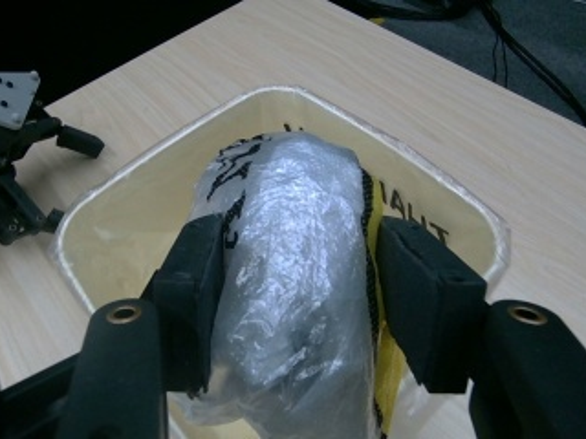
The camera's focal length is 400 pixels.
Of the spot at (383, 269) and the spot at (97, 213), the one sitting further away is the spot at (97, 213).
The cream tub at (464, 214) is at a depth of 0.190 m.
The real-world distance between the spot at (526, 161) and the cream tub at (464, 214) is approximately 0.247 m.
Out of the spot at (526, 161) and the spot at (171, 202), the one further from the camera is the spot at (526, 161).
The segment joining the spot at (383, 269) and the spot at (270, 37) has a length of 0.464 m.
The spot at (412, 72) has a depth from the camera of 0.456 m.
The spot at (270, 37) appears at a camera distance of 0.491 m.
